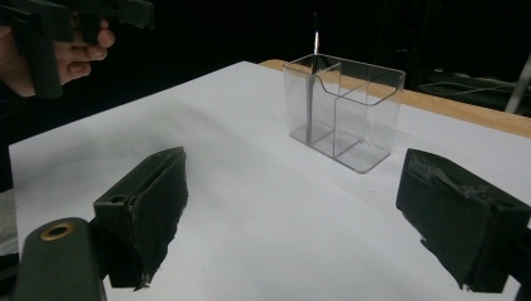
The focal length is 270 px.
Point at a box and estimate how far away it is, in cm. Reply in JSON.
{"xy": [343, 109], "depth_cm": 28.1}
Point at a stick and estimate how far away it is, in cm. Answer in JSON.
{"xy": [312, 78], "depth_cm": 29.8}
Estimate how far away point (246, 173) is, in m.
0.330
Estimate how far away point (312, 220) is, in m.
0.261
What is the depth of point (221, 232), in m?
0.261
